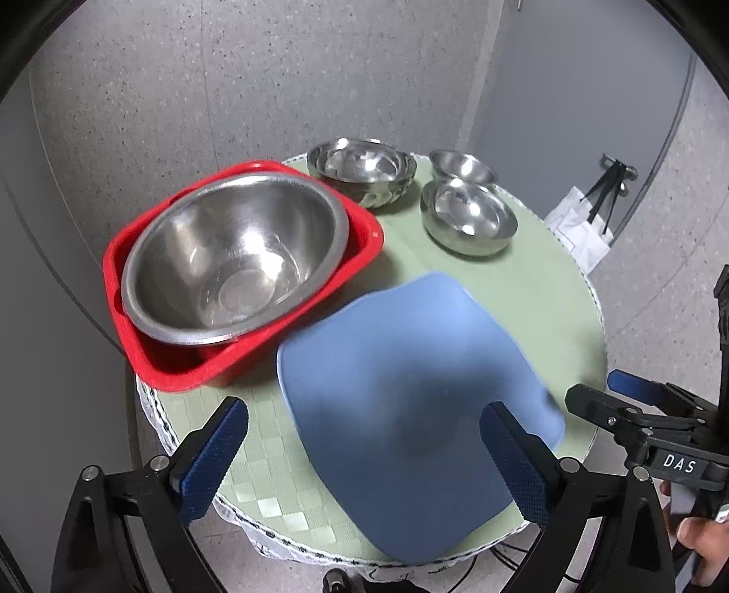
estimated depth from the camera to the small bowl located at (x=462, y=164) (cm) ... 46.0
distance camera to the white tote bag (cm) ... 78.2
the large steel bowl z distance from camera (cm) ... 31.9
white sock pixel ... Not in view.
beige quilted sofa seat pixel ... Not visible.
